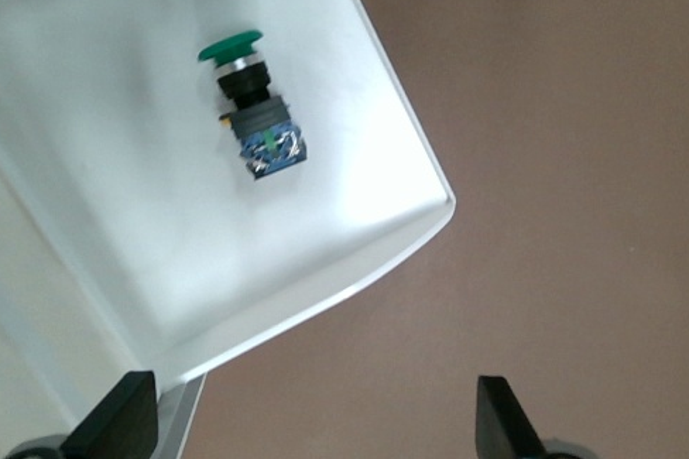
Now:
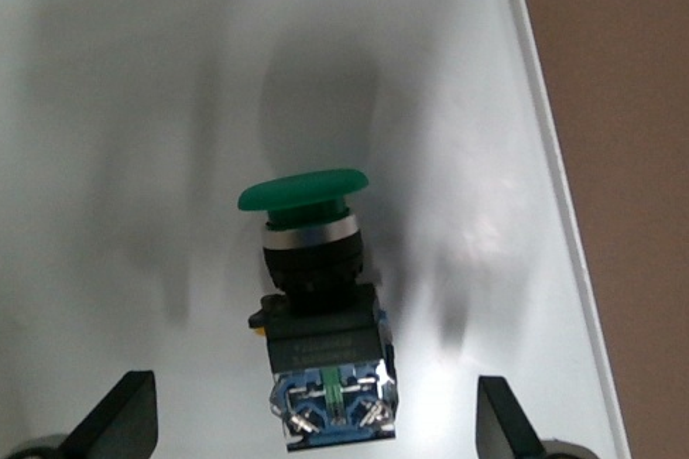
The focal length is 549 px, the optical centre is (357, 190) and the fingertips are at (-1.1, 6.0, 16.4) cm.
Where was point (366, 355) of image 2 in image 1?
[283, 118]
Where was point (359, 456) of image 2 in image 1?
[291, 173]
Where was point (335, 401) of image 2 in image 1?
[272, 149]
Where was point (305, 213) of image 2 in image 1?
[233, 56]
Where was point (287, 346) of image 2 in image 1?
[241, 124]
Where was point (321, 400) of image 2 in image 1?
[265, 150]
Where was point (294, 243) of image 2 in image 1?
[231, 70]
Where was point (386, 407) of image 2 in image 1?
[299, 146]
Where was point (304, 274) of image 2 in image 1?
[240, 85]
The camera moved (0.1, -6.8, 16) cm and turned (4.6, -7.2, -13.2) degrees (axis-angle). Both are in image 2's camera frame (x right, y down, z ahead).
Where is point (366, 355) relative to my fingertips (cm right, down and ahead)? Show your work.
Match in image 1: (283, 118)
Lens distortion: small
With the camera's turn undone = (283, 118) rotated by (-4.6, 7.2, 13.2) degrees = (365, 156)
Parallax in y = 156 - 355 = -199 px
Pixels from centre = 156 - 190 = -34 px
Depth = (focal length · move down - pixels from centre · move ahead) / parallax = (549 · (-6.8) - (-34) · 16) / (-199) = (-3733.2 - (-544)) / (-199) = -3189.2 / (-199) = 16.0 cm
Right of the camera = (x - centre x) · depth / focal length = (366 - 357) · 16.0 / 549 = 0.3 cm
Down from the camera = (y - centre y) · depth / focal length = (355 - 190) · 16.0 / 549 = 4.8 cm
Offset = (right, down, depth) - fingertips = (0.3, 4.8, 16.0) - (-1.1, 6.0, 16.4) = (1.4, -1.2, -0.4) cm
Is that point where the fingertips would close? maybe
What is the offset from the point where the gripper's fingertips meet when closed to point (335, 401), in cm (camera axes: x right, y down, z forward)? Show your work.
Match in image 1: (272, 149)
Lens distortion: small
With the camera's turn undone = (272, 149) rotated by (-4.6, 7.2, 13.2) degrees = (348, 183)
Parallax in y = 183 - 401 = -218 px
Pixels from centre = 183 - 190 = -7 px
Depth = (focal length · move down - pixels from centre · move ahead) / parallax = (549 · (-6.8) - (-7) · 16) / (-218) = (-3733.2 - (-112)) / (-218) = -3621.2 / (-218) = 16.6 cm
Right of the camera = (x - centre x) · depth / focal length = (335 - 357) · 16.6 / 549 = -0.7 cm
Down from the camera = (y - centre y) · depth / focal length = (401 - 190) · 16.6 / 549 = 6.4 cm
Offset = (right, down, depth) - fingertips = (-0.7, 6.4, 16.6) - (-1.1, 6.0, 16.4) = (0.4, 0.4, 0.2) cm
Is that point where the fingertips would close? yes
